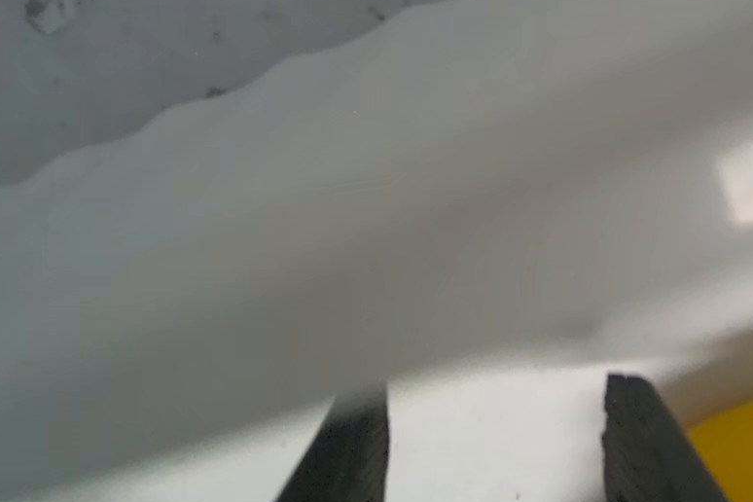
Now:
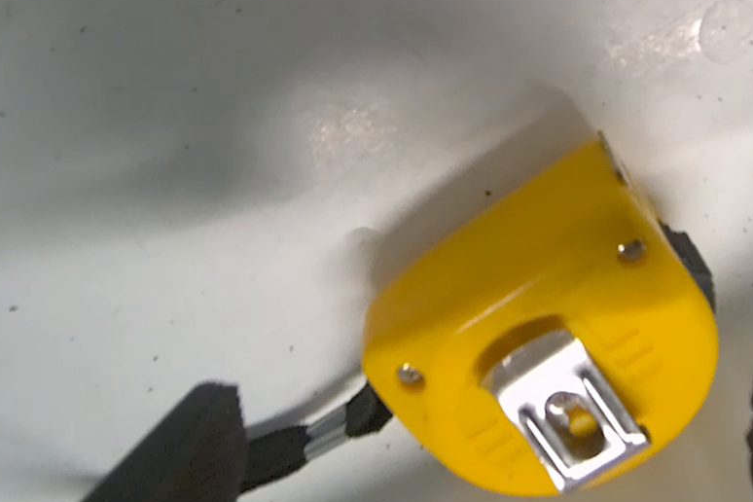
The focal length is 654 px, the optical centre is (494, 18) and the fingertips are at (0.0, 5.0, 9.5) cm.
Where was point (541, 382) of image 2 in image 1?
out of view
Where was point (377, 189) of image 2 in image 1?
[664, 345]
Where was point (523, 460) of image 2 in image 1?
out of view
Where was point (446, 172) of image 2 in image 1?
[743, 332]
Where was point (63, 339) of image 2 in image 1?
[274, 443]
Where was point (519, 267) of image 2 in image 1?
out of view
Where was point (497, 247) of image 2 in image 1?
out of view
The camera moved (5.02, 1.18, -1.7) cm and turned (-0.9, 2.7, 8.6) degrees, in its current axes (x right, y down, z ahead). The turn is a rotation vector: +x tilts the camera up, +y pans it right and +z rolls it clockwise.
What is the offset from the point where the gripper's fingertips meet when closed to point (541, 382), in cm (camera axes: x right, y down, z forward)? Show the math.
In image 1: out of view, so can't triangulate
Depth ≈ 11.0 cm
Right of the camera ≈ 0.8 cm
Down from the camera ≈ 5.7 cm
From the fingertips = (right, down, depth) - fingertips = (0.8, 5.7, 11.0) - (0.0, 5.0, 9.5) = (0.8, 0.7, 1.5) cm
Between the fingers? maybe
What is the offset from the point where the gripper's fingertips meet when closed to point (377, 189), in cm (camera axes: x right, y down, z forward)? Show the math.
In image 1: (664, 345)
Lens distortion: small
With the camera's turn undone = (664, 345) rotated by (0.9, -2.7, -8.6) degrees = (676, 302)
Disparity in x = 676 - 377 = 299 px
Pixels from centre = 676 - 494 = 182 px
Depth = (focal length · move right - pixels from centre · move ahead) / disparity = (654 · 5.02 - 182 · (-1.7)) / 299 = (3283.08 - (-309.4)) / 299 = 3592.48 / 299 = 12.0 cm
Right of the camera ≈ -2.1 cm
Down from the camera ≈ 2.9 cm
From the fingertips = (right, down, depth) - fingertips = (-2.1, 2.9, 12.0) - (0.0, 5.0, 9.5) = (-2.1, -2.1, 2.5) cm
Between the fingers? no
